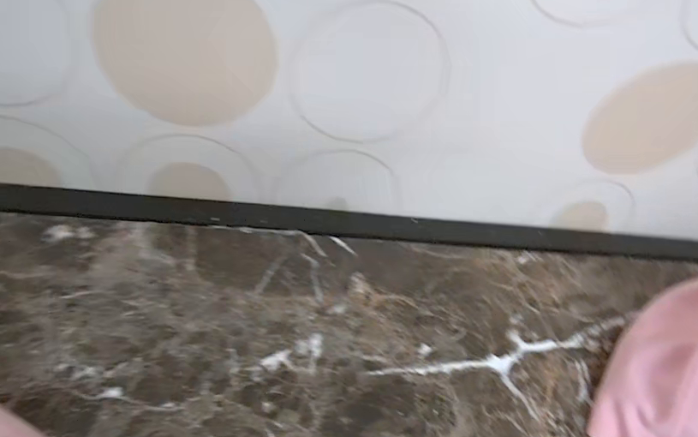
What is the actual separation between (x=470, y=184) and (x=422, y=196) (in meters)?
0.04

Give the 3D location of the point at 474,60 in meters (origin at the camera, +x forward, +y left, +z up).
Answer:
(0.385, -0.082, 0.093)

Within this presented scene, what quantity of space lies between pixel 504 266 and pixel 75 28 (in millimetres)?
324

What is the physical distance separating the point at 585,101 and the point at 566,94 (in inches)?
0.66

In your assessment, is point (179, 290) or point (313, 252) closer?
point (179, 290)

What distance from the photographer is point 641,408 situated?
0.36 metres

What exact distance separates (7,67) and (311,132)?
0.600ft

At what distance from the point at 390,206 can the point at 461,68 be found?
0.13 metres

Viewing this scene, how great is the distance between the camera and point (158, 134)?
0.41 metres

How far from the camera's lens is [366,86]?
1.296 feet

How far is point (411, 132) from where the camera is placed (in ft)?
1.40

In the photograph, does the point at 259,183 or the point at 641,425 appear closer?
the point at 641,425

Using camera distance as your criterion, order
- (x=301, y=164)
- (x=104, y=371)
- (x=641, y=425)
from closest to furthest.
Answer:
(x=104, y=371) < (x=641, y=425) < (x=301, y=164)

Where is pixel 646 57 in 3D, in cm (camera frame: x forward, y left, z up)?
(39.2, -20.1, 9.9)

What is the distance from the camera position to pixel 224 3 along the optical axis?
34.3cm

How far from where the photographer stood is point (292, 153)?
434 mm

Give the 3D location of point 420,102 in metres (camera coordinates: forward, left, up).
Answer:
(0.408, -0.050, 0.072)

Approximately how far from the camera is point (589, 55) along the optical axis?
0.39 metres

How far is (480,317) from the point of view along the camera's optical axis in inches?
16.58

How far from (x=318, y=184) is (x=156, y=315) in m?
0.15

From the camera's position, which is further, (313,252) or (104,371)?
(313,252)

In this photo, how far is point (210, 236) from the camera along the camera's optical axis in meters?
0.41

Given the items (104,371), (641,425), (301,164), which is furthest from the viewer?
(301,164)
